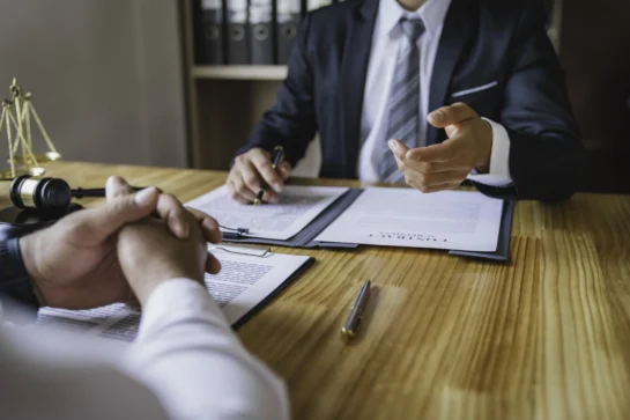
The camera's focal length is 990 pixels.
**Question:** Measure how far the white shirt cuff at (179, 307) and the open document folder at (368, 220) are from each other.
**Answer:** About 0.489 meters.

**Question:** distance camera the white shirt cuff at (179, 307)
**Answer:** About 0.876 meters.

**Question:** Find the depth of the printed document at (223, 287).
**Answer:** About 1.079 meters.

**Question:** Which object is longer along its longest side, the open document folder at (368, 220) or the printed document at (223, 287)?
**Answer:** The open document folder.

